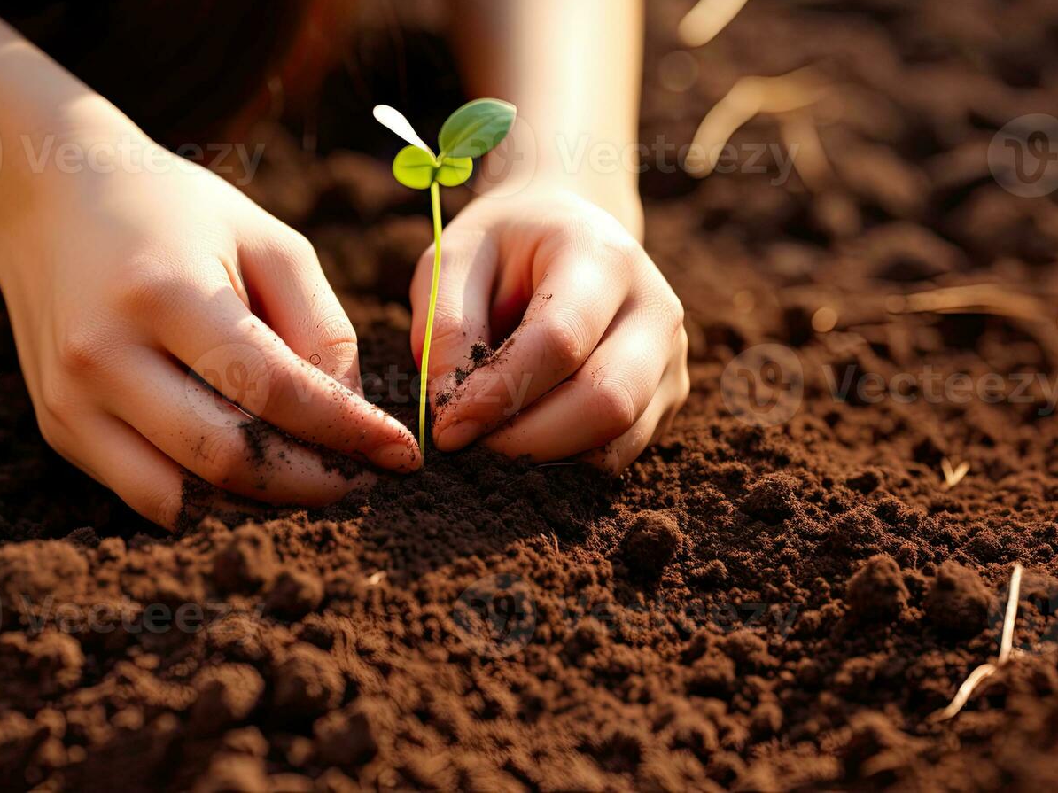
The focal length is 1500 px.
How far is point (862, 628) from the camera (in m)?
0.395
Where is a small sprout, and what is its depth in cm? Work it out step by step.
Location: (442, 174)
Edges: (421, 449), (456, 111)
Span in pixels = √((456 − 421)² + (449 − 111)²) = 340 px
Physical span ≈ 9.6 cm
Depth = focal length × physical span ÷ span in pixels = 1500 × 9.6 ÷ 340 = 42.4 cm
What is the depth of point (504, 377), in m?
0.409
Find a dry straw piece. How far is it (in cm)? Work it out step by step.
Location: (991, 664)
Edges: (945, 719), (1020, 564)
Span in pixels = √((1020 − 945)² + (719 − 564)²) = 172 px
Physical span ≈ 4.2 cm
Depth = focal length × physical span ÷ span in pixels = 1500 × 4.2 ÷ 172 = 36.6 cm
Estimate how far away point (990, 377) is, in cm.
58.5
